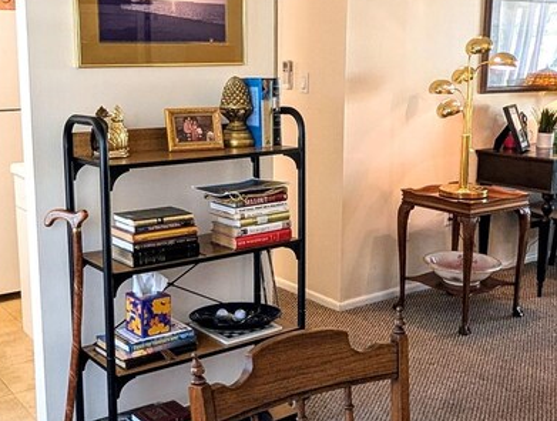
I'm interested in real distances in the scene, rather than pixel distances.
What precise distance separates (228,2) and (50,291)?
1.26m

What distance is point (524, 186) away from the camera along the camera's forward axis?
4.12 meters

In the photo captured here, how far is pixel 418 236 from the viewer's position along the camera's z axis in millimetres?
4164

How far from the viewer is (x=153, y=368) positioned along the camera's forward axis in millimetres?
2204

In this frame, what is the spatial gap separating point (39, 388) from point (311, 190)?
1972mm

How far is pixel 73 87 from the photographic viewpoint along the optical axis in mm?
2258

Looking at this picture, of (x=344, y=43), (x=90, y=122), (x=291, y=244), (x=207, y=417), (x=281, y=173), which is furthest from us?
(x=281, y=173)

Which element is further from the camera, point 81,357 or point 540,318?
point 540,318

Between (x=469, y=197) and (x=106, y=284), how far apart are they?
6.81 feet

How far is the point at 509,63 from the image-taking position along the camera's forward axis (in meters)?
3.58

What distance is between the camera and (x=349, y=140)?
12.2ft

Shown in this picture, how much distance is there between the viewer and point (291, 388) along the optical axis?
1.23 meters

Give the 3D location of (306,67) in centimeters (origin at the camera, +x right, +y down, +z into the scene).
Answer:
(16, -81, 381)

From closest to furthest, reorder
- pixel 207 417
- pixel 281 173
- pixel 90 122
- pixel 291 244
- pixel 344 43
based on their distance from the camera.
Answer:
pixel 207 417 → pixel 90 122 → pixel 291 244 → pixel 344 43 → pixel 281 173

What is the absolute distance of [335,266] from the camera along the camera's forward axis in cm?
388

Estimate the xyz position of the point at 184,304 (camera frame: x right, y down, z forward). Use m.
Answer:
(-0.37, 0.37, 2.66)

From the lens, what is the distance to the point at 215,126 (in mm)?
2389

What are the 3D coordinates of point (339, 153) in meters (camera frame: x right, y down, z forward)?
(0.33, -0.32, 3.72)

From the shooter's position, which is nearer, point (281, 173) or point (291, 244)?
point (291, 244)

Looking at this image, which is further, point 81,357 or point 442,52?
point 442,52

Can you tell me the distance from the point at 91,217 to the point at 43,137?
0.34m

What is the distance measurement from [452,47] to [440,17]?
20 centimetres

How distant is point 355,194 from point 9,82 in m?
2.13
